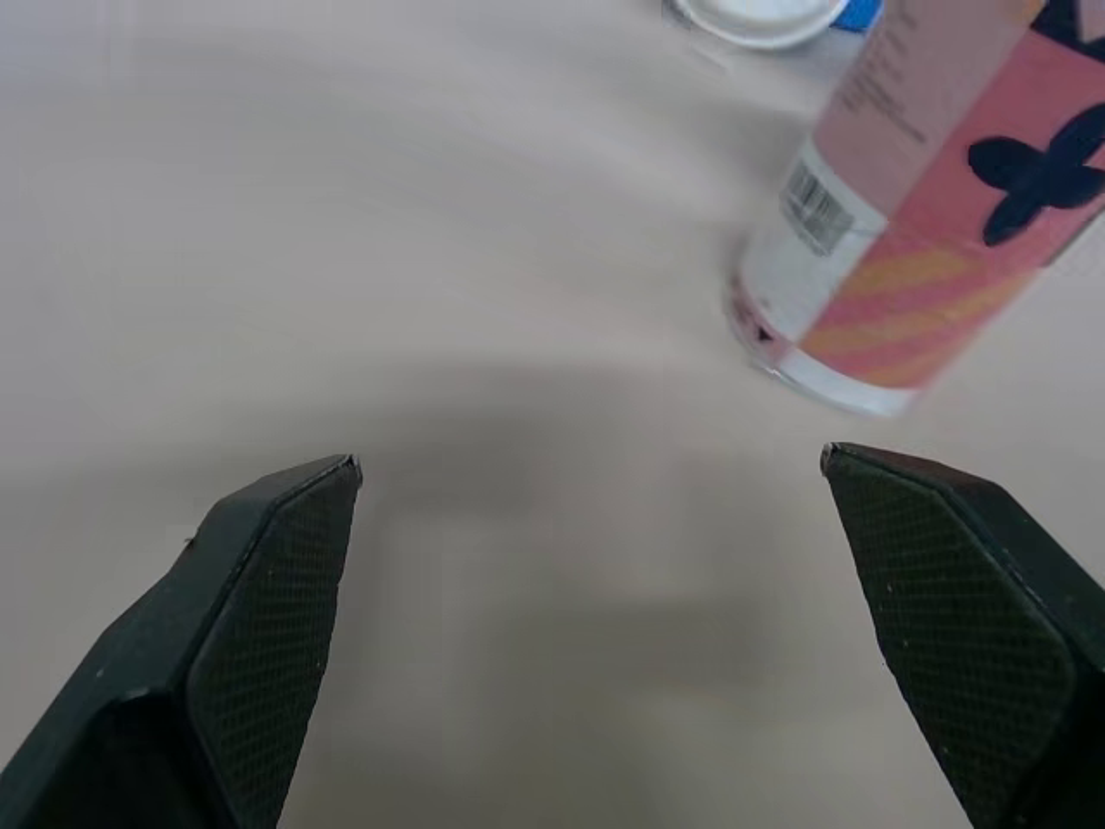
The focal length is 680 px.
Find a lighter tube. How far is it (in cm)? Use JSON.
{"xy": [914, 208], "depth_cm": 14.0}
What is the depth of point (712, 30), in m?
0.340
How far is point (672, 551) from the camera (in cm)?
12.7
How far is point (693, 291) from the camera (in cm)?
19.5
